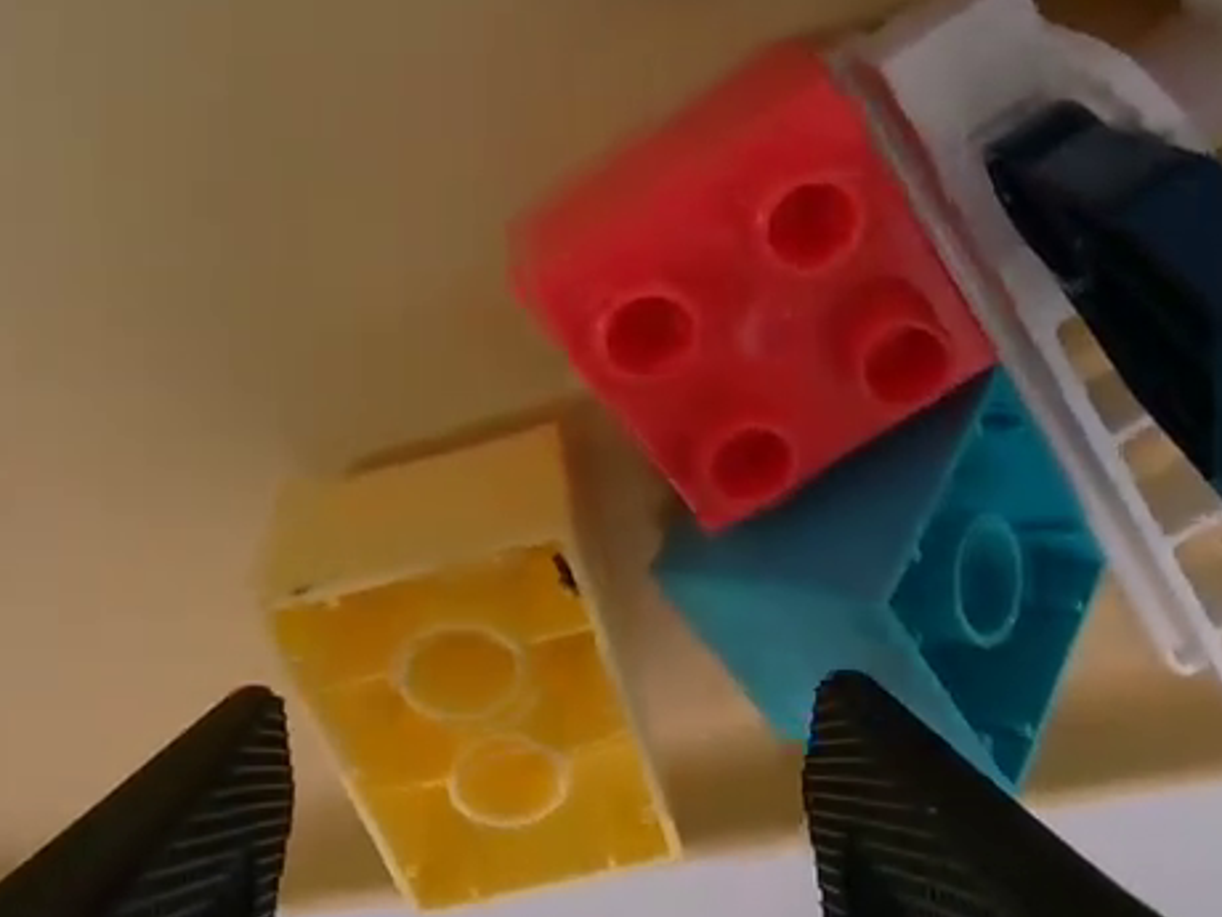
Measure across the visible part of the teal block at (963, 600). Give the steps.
Actual size ≈ 4.2 cm
Edge pixels: (751, 701), (1095, 538)
Size in pixels = √((1095 − 751)² + (701 − 538)²) = 381 px
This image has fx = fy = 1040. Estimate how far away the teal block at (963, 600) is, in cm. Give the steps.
Distance from the camera = focal length × actual size ÷ size in pixels = 1040 × 4.2 ÷ 381 = 11.5 cm
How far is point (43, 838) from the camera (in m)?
0.144
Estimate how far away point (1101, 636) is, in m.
0.134
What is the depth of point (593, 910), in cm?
15.6
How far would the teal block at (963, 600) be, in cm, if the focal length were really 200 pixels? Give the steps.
Distance from the camera = focal length × actual size ÷ size in pixels = 200 × 4.2 ÷ 381 = 2.2 cm
